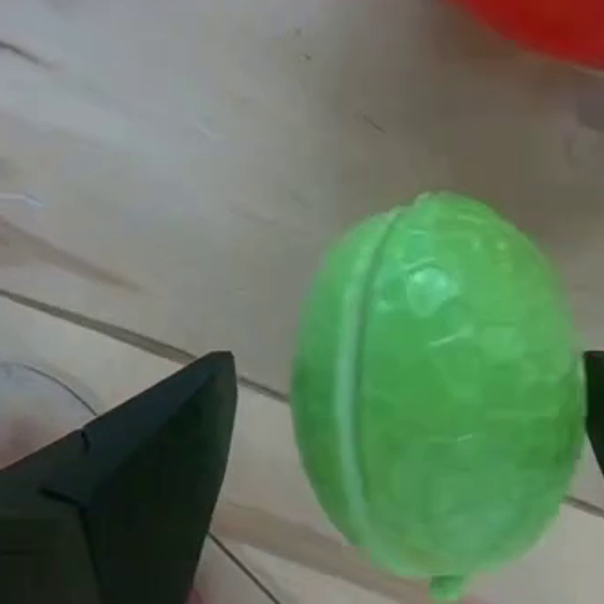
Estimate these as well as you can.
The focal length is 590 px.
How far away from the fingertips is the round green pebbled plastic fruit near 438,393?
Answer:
25 mm.
